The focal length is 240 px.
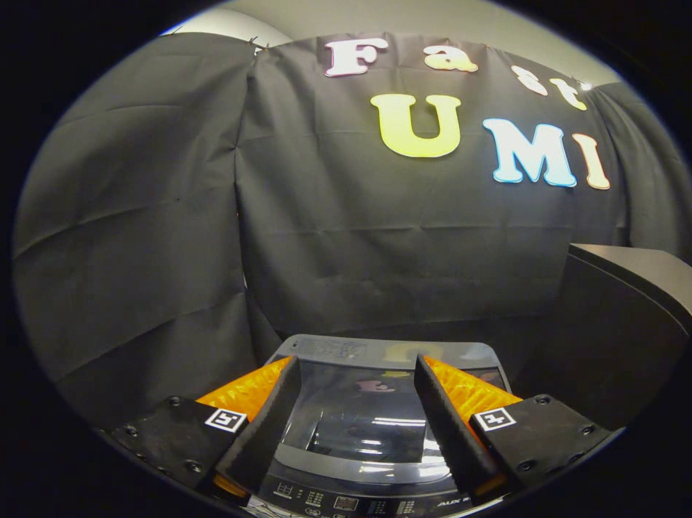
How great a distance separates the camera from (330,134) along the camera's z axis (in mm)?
702

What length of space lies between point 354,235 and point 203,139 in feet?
2.080

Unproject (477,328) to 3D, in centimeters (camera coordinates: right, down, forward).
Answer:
(50.0, 30.3, 77.3)

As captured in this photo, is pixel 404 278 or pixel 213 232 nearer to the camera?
pixel 213 232

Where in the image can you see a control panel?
(356, 503)

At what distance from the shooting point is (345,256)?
0.783m

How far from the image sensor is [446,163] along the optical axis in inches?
27.27

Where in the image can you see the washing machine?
(366, 426)

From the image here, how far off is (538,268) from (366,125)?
0.851 meters

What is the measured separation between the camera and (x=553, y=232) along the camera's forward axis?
0.611 metres

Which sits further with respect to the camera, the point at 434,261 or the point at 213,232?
the point at 434,261

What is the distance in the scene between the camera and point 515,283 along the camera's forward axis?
27.61 inches

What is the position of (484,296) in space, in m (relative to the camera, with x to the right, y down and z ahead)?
(0.498, 0.153, 0.743)

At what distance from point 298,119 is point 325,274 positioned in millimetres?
635

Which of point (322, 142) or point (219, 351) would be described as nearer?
point (219, 351)

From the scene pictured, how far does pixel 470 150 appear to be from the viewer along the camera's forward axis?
2.161ft

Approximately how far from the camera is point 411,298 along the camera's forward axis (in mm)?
796

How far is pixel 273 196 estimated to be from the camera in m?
0.720

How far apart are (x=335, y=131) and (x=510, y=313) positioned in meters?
0.990
